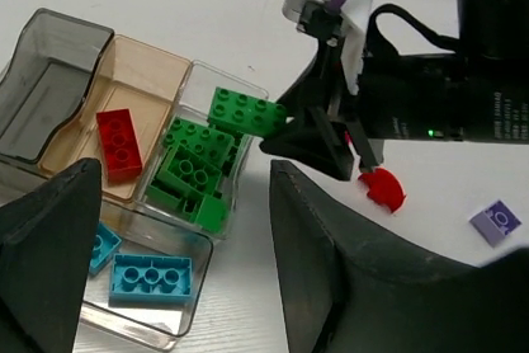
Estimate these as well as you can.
The red brick appears at a camera distance of 464 mm.
Physically, the red brick is about 72 mm in length.
The tray sits 487 mm from the camera.
